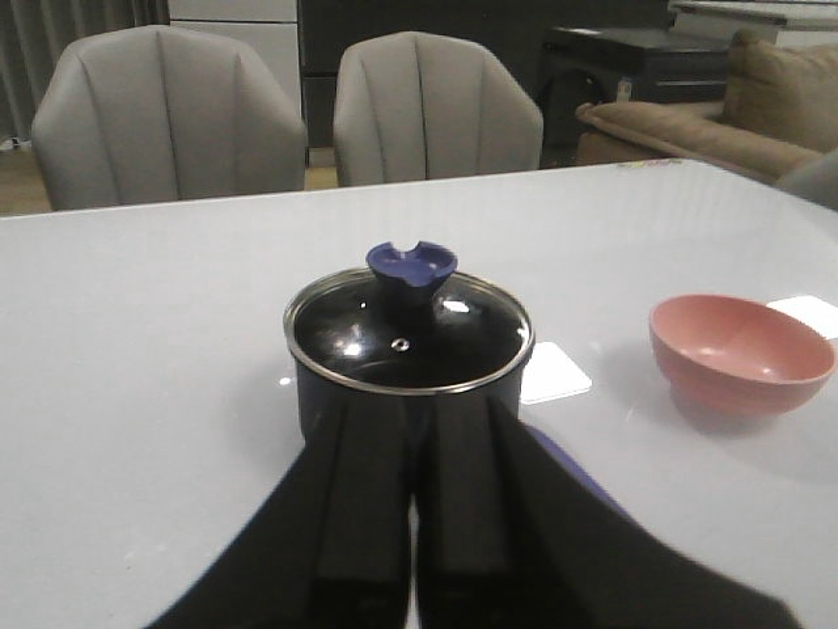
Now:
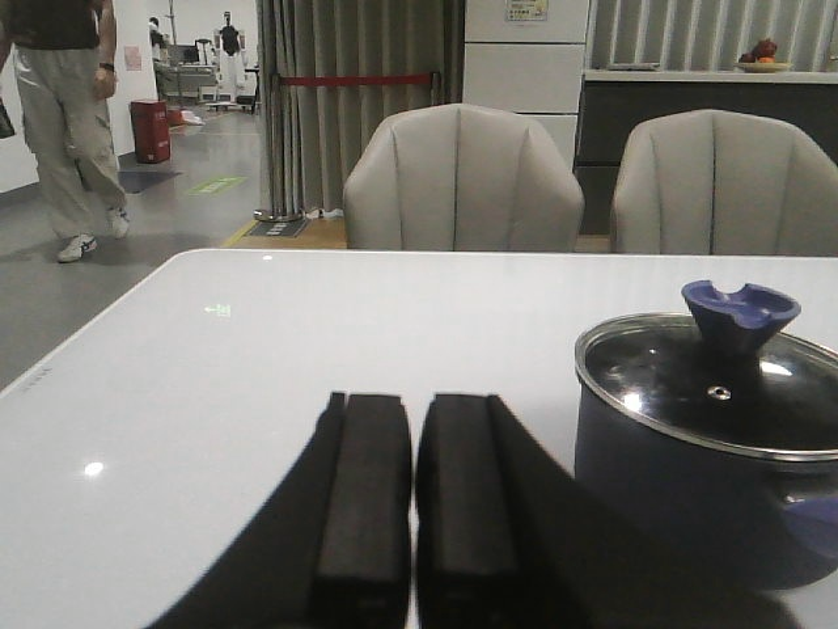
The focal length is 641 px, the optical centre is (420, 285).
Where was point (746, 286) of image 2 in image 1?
[419, 244]
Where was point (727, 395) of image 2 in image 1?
[406, 345]
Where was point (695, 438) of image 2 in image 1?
[383, 389]
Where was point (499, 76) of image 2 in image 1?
out of view
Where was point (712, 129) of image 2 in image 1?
[415, 52]
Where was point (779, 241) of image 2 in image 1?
[480, 155]
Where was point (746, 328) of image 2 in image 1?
[416, 286]
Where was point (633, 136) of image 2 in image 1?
[344, 62]
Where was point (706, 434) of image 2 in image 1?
[391, 384]
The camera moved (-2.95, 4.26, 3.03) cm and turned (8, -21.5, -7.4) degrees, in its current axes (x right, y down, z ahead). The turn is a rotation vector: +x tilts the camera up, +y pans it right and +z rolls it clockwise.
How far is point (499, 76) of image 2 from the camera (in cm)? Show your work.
Match in image 1: out of view, so can't triangulate
Estimated depth ~ 294.8 cm
